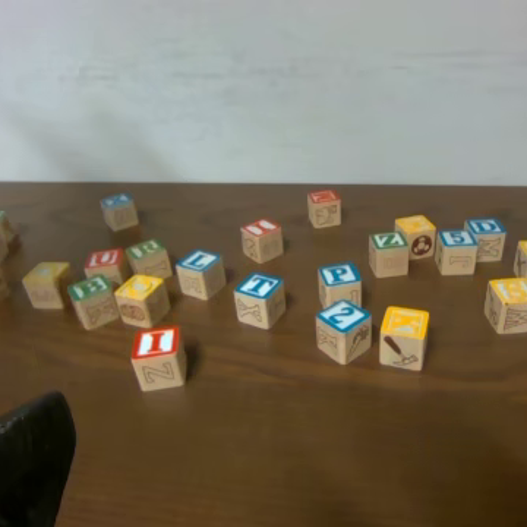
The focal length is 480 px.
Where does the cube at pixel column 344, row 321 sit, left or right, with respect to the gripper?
right

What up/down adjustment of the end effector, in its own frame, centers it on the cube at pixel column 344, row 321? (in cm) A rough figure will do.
11 down

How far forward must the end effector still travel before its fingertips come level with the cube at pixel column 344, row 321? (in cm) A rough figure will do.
21

